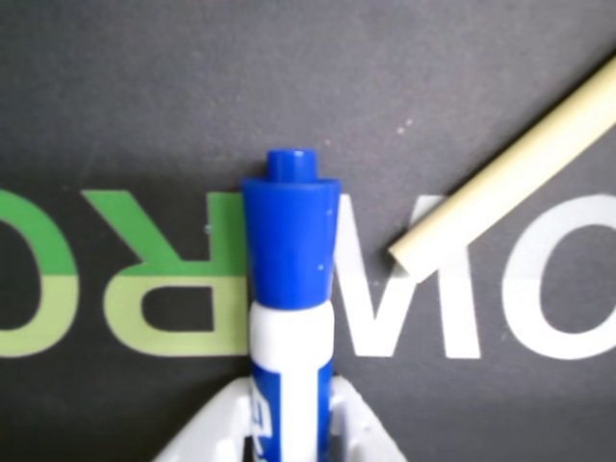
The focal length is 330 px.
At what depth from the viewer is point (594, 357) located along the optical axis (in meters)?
0.082

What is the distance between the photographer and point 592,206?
0.073 m

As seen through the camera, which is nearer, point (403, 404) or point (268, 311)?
point (268, 311)

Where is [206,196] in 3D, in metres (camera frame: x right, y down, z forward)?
(-0.021, -0.008, 0.071)

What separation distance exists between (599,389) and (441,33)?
0.312ft

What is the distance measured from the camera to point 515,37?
0.065 meters

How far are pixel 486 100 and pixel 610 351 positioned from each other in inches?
2.76

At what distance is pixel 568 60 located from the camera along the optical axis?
2.59 inches

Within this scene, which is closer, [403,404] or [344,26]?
[344,26]

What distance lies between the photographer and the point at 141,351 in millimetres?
79

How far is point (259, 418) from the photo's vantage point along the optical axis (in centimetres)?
6.8

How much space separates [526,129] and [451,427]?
74 mm

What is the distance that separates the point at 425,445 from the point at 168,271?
0.257 ft

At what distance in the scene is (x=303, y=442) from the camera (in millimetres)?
67

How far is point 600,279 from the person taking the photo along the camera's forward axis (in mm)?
77

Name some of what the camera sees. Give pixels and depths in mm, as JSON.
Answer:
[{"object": "blue marker", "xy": [289, 241], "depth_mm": 55}, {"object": "yellow stick", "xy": [509, 178], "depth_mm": 63}]

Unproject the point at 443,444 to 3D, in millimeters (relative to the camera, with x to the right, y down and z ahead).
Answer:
(36, 54, 87)
